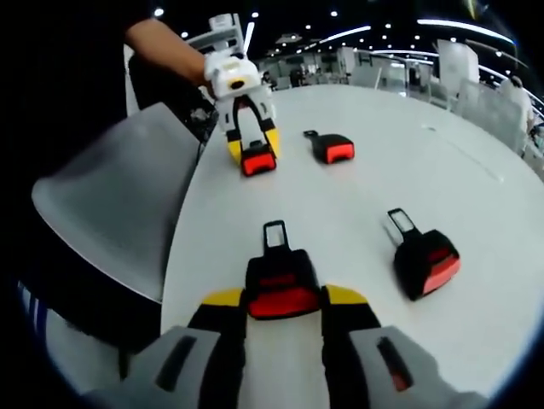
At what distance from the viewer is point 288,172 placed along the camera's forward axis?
25.9 centimetres

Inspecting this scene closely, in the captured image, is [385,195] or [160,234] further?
[160,234]

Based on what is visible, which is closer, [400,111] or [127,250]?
[127,250]

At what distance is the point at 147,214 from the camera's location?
218 millimetres

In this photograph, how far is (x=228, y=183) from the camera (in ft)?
0.90

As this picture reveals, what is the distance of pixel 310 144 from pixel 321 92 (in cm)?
87.8

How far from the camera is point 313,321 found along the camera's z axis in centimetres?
10.6

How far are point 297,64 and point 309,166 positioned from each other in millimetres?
6529

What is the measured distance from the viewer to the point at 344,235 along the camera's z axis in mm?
157

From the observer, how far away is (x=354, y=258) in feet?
0.45

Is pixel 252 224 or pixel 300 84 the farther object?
pixel 300 84

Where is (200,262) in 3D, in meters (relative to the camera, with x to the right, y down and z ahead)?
(-0.074, 0.059, 0.169)

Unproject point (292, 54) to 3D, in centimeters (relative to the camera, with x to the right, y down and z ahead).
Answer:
(64.8, -514.0, 455.6)

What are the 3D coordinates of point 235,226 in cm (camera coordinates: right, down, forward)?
(-4.0, 2.5, 19.8)

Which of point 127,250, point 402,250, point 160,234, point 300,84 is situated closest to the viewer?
point 402,250

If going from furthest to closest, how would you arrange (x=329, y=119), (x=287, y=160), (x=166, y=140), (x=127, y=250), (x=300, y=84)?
(x=300, y=84)
(x=329, y=119)
(x=166, y=140)
(x=287, y=160)
(x=127, y=250)

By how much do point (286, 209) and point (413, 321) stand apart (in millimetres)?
169

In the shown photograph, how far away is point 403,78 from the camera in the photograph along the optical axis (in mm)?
3475

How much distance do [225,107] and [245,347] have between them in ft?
1.08

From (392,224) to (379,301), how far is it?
0.274ft

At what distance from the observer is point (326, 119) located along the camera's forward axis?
446 mm

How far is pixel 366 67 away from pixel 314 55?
495.0 centimetres

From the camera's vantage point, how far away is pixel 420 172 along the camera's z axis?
19.8 cm
